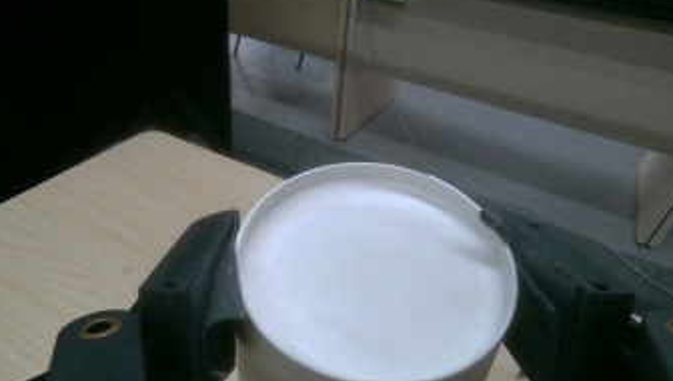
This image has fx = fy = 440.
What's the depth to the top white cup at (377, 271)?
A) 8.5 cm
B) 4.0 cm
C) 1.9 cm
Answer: A)
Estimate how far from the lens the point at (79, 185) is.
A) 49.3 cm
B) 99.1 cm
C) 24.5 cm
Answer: A)
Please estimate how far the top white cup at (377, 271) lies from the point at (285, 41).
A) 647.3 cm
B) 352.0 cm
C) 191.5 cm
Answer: C)
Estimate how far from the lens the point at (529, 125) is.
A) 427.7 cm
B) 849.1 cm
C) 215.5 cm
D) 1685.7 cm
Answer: C)
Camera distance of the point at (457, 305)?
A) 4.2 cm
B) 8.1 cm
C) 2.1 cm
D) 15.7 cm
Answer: B)
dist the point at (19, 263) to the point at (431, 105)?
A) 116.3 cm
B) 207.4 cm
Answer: B)
